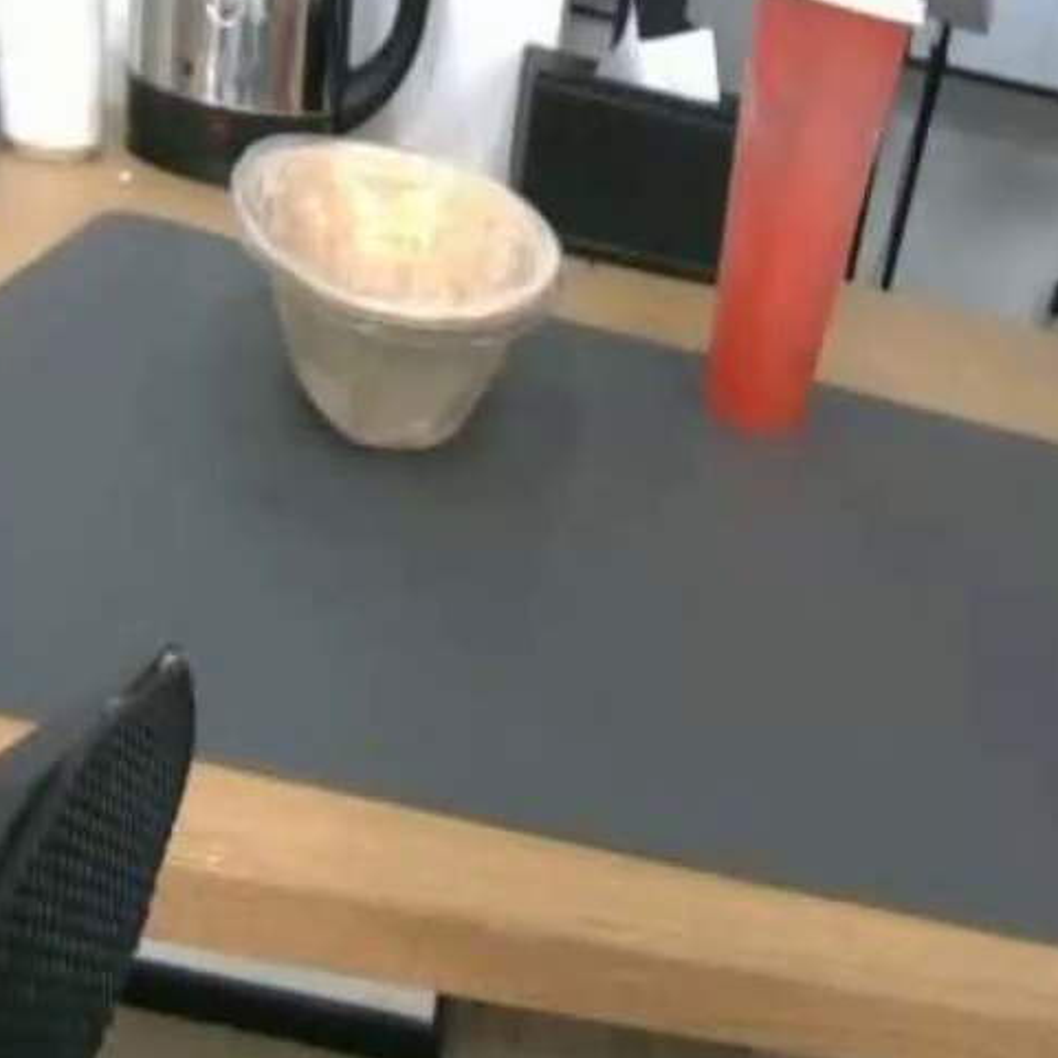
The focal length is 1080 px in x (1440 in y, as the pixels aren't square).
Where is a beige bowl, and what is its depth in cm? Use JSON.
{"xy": [405, 260], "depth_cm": 58.1}
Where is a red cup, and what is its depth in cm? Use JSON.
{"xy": [823, 67], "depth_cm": 51.3}
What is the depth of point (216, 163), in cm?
75.2
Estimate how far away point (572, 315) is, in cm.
69.2
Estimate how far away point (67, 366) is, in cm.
49.0
